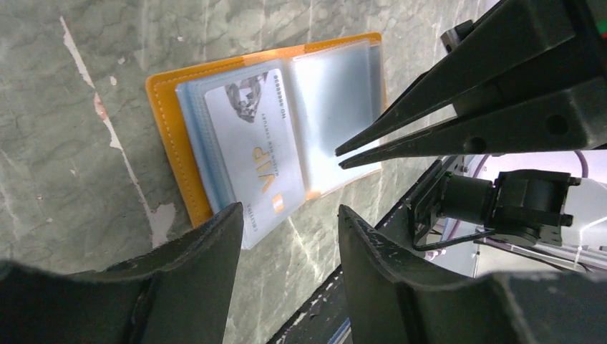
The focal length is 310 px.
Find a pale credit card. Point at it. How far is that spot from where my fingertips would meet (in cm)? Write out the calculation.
Where the fingertips would meet: pixel (290, 210), depth ≈ 14.9 cm
Pale credit card: pixel (247, 105), depth ≈ 15.9 cm
Ahead = object depth - fingertip depth = 15.9 - 14.9 = 1.0 cm
Right of the fingertips ≈ -2.2 cm
Down from the fingertips ≈ -5.3 cm
Total distance = √(ahead² + right² + down²) = √(1.0² + (-2.2)² + (-5.3)²) = 5.8 cm
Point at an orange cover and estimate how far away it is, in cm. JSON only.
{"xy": [161, 84], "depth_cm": 13.1}
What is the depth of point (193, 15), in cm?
14.5
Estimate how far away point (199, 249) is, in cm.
8.9
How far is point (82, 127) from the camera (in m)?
0.120
